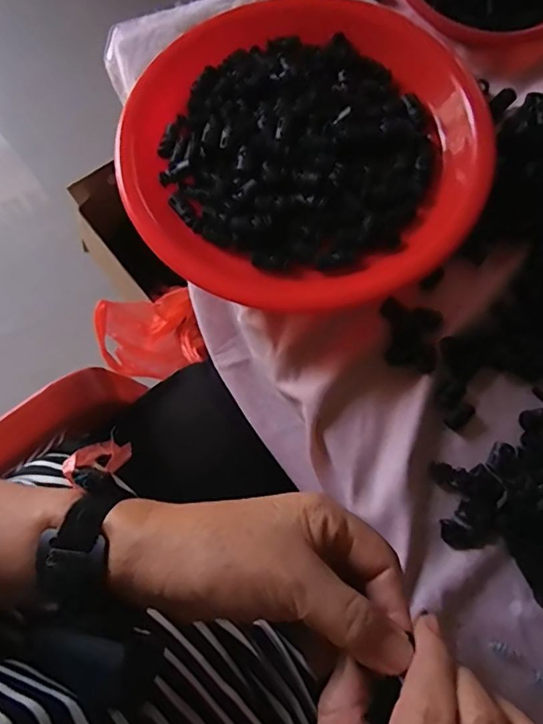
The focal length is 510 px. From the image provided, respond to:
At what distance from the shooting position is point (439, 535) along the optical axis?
0.34m

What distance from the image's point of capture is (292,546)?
24.1 cm

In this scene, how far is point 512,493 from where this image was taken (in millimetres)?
343

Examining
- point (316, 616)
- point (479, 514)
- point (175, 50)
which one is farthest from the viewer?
point (175, 50)

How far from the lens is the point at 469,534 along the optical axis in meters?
0.34

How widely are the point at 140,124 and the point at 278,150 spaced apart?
10.4 cm

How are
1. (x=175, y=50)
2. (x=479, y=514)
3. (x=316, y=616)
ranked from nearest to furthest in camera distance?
(x=316, y=616), (x=479, y=514), (x=175, y=50)

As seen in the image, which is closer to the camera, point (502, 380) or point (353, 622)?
point (353, 622)

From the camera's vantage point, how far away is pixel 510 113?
0.40 meters

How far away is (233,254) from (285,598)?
222mm

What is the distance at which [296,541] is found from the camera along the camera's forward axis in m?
0.24

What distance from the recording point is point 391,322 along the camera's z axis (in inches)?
14.39

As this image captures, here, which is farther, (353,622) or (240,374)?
(240,374)

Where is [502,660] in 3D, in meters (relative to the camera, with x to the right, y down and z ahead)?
(0.143, 0.183, 0.331)

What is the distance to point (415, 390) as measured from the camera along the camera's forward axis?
35.5 cm

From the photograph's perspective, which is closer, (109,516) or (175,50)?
(109,516)

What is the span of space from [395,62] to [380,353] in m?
0.22

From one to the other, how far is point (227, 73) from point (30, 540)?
1.115 feet

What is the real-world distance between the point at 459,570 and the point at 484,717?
0.439 ft

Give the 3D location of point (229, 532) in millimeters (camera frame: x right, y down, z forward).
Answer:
(-20, 78, 242)

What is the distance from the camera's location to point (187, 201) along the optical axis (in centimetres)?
36.0

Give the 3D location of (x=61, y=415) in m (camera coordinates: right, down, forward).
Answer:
(-0.148, 0.037, 0.362)

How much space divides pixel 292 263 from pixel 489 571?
238mm
